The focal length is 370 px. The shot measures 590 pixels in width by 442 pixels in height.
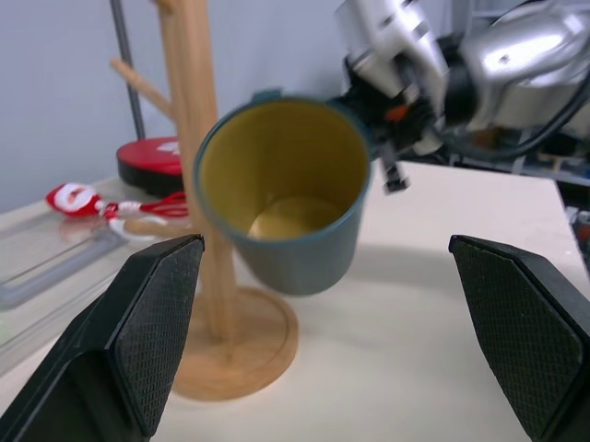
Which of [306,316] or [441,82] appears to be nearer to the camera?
[441,82]

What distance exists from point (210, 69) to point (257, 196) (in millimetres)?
82

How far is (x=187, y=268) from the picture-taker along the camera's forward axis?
0.088 metres

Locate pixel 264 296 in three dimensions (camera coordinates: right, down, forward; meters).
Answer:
(-0.030, 0.073, 0.352)

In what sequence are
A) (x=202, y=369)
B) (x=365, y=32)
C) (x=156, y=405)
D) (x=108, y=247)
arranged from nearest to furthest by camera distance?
(x=156, y=405) < (x=365, y=32) < (x=202, y=369) < (x=108, y=247)

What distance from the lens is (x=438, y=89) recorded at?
0.212m

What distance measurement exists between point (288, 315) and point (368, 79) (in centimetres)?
21.3

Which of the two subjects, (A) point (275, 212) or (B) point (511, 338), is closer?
(B) point (511, 338)

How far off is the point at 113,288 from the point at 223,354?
9.51 inches

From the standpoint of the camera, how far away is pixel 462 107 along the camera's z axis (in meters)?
0.239

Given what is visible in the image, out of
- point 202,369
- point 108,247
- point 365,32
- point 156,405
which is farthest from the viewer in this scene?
point 108,247

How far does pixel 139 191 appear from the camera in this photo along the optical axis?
0.607 m

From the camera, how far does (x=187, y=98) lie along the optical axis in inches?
8.52

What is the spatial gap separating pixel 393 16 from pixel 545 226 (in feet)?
1.528

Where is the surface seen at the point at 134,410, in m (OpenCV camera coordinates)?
(-0.028, 0.033, 0.062)

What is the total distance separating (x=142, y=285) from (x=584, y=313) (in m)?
0.078

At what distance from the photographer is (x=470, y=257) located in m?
0.094

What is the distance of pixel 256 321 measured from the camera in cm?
32.3

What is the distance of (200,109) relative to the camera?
0.726 ft

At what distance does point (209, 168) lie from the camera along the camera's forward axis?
18.5 cm

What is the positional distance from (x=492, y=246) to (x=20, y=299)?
1.385 ft

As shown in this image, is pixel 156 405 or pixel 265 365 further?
pixel 265 365

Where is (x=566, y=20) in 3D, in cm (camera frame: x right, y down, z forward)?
(17.0, -12.7, 22.6)
